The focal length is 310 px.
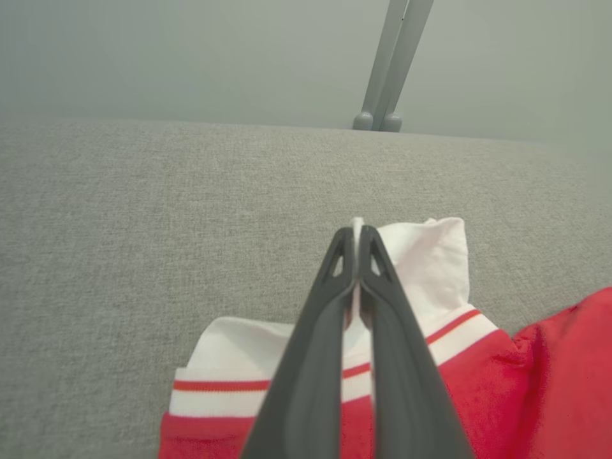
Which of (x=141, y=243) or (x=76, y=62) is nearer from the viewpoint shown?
(x=141, y=243)

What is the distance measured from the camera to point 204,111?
0.57m

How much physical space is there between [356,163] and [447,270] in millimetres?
136

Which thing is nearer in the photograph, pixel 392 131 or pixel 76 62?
pixel 76 62

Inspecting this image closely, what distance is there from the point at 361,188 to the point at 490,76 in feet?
1.79

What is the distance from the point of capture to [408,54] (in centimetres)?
53.2

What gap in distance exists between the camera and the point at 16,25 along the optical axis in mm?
435

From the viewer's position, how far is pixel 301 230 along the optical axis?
204 mm

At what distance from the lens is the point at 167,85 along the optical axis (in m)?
0.53

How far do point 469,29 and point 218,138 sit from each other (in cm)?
51.2

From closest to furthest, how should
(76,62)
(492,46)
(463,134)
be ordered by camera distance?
(76,62), (492,46), (463,134)

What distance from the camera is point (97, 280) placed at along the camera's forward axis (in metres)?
0.17

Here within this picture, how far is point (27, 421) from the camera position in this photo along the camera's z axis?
126mm

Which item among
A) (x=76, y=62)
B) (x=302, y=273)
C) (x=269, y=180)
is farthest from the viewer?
(x=76, y=62)

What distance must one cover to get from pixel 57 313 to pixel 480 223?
269 mm

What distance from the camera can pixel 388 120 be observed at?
2.050 ft

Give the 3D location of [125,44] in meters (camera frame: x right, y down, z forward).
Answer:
(-0.267, -0.275, 0.472)

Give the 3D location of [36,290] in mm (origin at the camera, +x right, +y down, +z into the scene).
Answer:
(-129, 29, 160)

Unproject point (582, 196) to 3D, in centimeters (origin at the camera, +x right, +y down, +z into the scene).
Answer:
(29.0, -3.5, 28.9)

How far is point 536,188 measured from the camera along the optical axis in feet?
0.93

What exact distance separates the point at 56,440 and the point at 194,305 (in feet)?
0.23

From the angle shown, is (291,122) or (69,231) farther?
(291,122)

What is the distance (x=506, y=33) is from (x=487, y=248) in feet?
1.77
